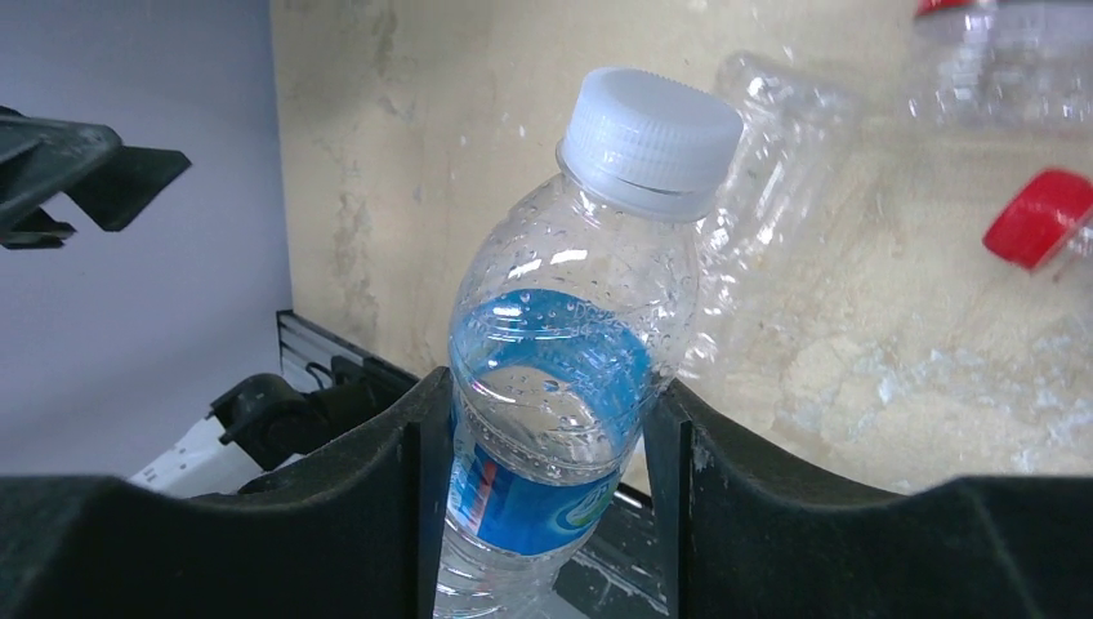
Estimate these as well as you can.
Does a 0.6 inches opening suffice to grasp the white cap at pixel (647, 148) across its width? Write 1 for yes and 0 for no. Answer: 0
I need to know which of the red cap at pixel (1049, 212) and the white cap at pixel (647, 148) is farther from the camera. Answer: The red cap.
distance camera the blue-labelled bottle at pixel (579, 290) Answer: 0.115 metres.
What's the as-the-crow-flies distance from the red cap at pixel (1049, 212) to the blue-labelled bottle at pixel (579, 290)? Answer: 0.160 metres.
